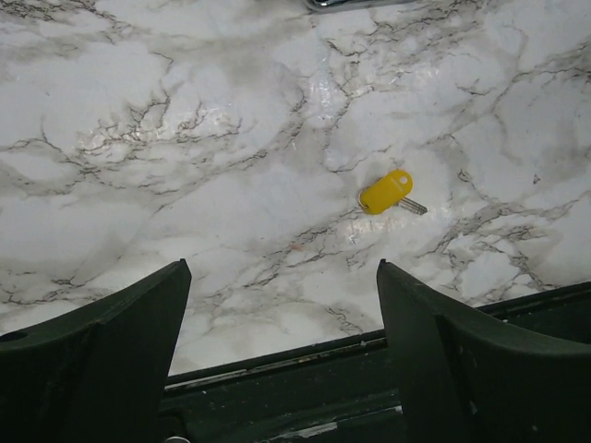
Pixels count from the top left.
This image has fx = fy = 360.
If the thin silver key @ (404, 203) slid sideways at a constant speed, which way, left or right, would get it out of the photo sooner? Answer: right
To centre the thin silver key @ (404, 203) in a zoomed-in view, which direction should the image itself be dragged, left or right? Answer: left
